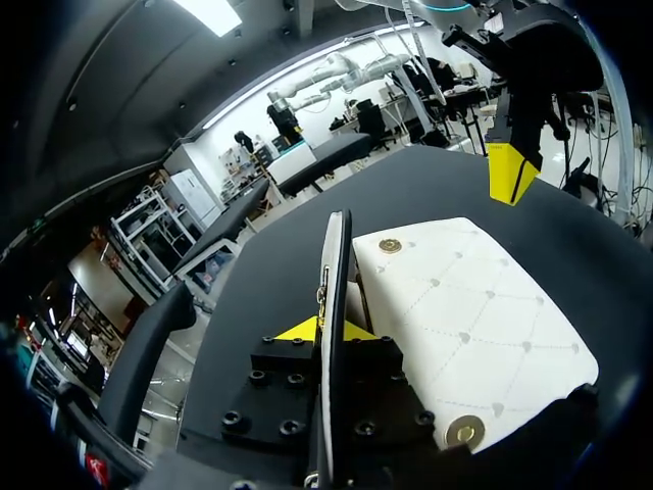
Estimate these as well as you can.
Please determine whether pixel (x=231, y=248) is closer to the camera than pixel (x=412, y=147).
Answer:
No
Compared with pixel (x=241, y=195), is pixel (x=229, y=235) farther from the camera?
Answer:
No
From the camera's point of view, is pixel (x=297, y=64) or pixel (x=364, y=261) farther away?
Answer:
Pixel (x=297, y=64) sits farther back.
